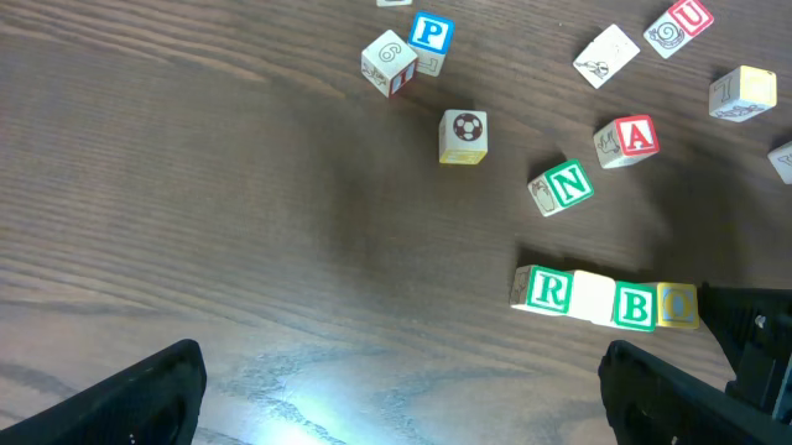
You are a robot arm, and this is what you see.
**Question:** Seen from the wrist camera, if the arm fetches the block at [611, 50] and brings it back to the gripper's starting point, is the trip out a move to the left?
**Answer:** No.

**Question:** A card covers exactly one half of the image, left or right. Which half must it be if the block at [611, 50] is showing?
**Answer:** Left.

